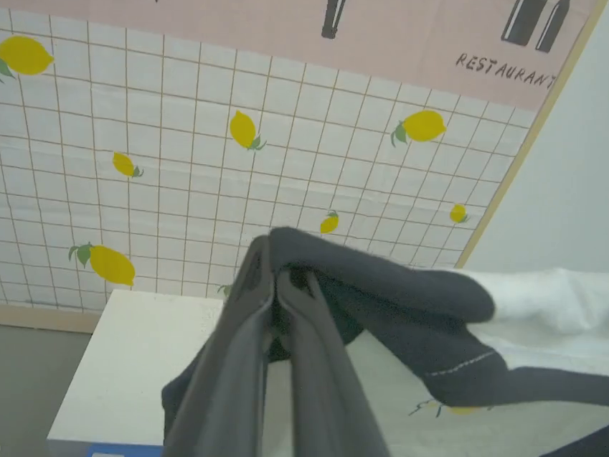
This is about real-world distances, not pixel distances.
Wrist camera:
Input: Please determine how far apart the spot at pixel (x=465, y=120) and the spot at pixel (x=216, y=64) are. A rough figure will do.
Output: approximately 16 inches
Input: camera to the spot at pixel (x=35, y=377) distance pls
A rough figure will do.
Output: approximately 24 inches
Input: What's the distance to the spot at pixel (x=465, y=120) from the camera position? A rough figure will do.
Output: approximately 23 inches
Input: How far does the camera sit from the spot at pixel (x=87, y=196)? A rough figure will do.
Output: approximately 22 inches
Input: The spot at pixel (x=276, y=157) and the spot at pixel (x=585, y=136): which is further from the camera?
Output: the spot at pixel (x=585, y=136)
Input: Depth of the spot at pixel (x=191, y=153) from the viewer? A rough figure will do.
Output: approximately 21 inches
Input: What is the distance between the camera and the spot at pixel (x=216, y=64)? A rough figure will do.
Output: approximately 19 inches
